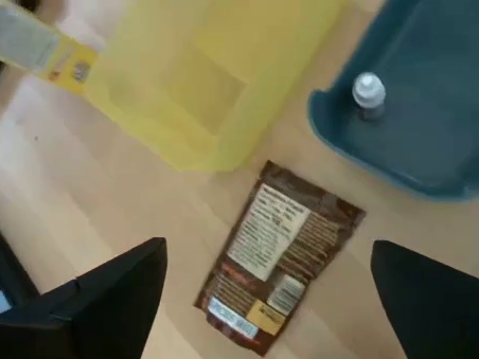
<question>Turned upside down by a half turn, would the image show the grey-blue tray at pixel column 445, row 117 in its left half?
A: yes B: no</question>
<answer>A</answer>
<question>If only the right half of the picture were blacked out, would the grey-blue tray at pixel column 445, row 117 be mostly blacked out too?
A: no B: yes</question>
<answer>B</answer>
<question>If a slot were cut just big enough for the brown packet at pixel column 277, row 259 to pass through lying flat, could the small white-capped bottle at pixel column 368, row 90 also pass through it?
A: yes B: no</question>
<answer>A</answer>
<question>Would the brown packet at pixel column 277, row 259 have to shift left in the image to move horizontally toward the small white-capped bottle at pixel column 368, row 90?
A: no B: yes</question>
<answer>A</answer>
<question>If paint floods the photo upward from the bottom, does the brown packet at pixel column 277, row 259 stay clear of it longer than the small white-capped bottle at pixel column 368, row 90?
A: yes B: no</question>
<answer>B</answer>
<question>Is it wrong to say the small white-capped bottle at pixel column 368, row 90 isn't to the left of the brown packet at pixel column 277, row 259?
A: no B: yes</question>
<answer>A</answer>
